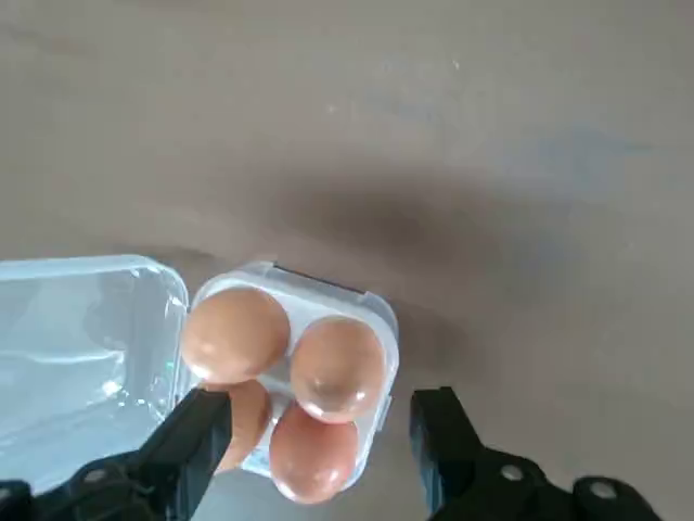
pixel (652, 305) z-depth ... 20.2 cm
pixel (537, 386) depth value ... 22.1 cm
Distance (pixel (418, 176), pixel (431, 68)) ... 4.9 cm
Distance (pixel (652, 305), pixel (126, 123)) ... 28.3 cm
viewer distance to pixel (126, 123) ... 22.2 cm
